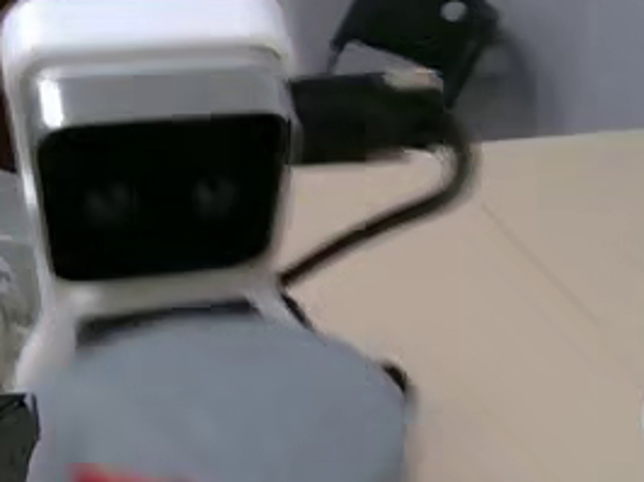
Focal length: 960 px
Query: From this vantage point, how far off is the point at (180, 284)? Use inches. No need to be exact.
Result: The estimated depth of the point at (180, 284) from the camera is 7 inches.
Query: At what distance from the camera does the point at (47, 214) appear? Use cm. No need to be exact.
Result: The estimated depth of the point at (47, 214) from the camera is 15 centimeters.
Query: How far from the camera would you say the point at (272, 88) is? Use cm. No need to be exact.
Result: In this image, the depth of the point at (272, 88) is roughly 14 centimeters.
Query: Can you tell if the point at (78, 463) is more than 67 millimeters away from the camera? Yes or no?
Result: yes
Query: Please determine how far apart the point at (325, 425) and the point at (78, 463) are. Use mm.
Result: distance from the point at (325, 425) to the point at (78, 463) is roughly 27 millimeters
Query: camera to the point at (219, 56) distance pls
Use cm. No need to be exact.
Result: The distance between the lens and the point at (219, 56) is 14 centimeters.
